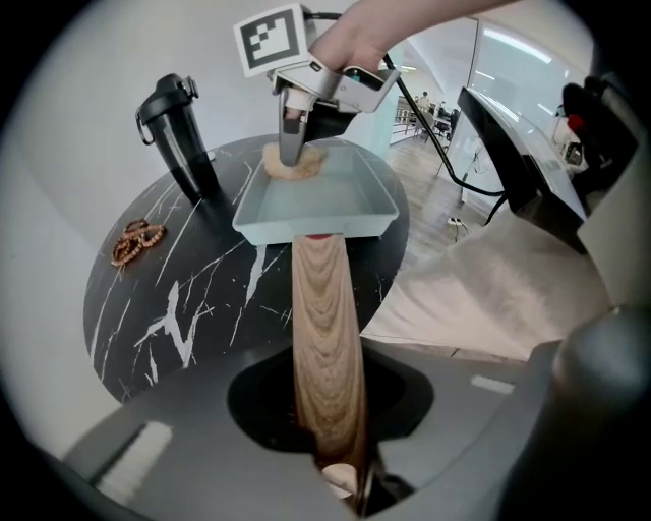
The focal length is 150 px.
**Question:** Taking depth into account, what's the distance between the spot at pixel (234, 143) and the pan at (362, 218)?
A. 103 centimeters
B. 65 centimeters
**Answer:** B.

**Question:** Tell which is farther away: the spot at pixel (258, 269) or the spot at pixel (397, 167).
A. the spot at pixel (258, 269)
B. the spot at pixel (397, 167)
**Answer:** B.

**Question:** Estimate the camera's range to the spot at pixel (377, 226).
A. 14 centimeters
B. 28 centimeters
C. 7 centimeters
D. 4 centimeters
**Answer:** A.

